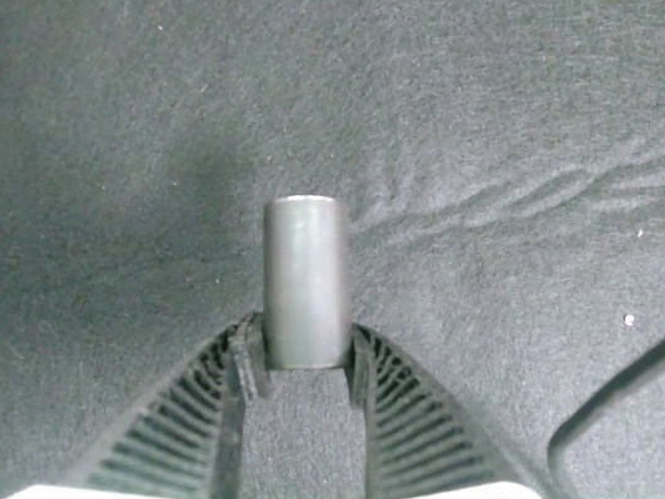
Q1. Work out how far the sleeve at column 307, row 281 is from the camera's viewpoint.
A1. 12.8 centimeters.

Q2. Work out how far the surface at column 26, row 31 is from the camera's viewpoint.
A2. 17.0 centimeters.

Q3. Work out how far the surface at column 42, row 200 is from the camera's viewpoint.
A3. 17.0 centimeters.

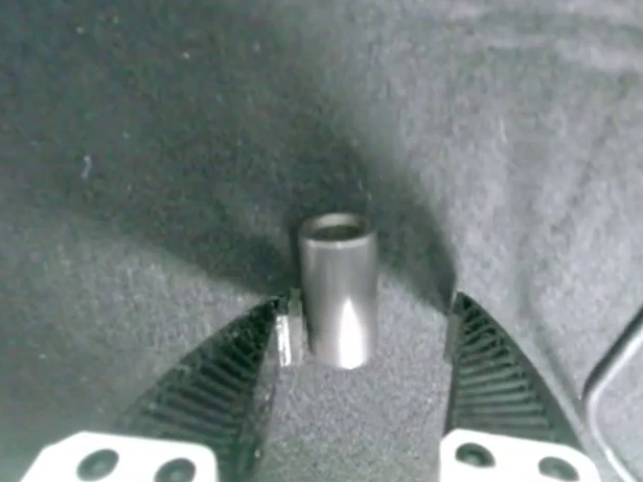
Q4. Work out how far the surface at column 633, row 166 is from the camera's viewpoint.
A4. 10.6 centimeters.

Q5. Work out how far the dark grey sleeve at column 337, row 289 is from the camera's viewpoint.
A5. 11.4 centimeters.

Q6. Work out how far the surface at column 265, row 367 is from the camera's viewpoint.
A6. 10.5 centimeters.

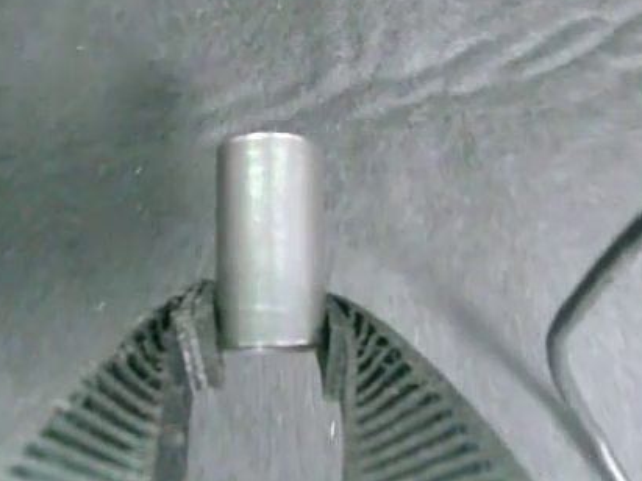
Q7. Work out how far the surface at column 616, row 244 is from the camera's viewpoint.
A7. 17.3 centimeters.

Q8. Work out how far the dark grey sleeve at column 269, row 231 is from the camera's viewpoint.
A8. 12.5 centimeters.

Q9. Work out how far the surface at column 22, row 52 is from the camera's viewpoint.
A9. 16.3 centimeters.

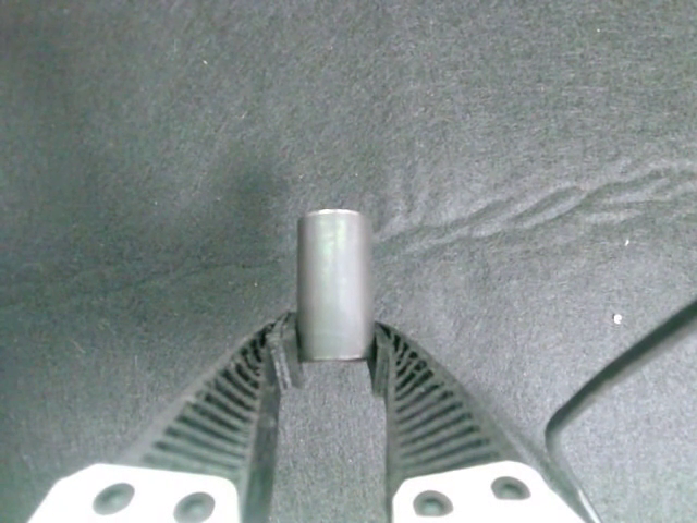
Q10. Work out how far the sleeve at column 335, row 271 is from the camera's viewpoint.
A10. 12.6 centimeters.

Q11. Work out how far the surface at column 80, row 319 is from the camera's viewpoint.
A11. 16.9 centimeters.

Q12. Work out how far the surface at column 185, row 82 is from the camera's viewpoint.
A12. 16.9 centimeters.

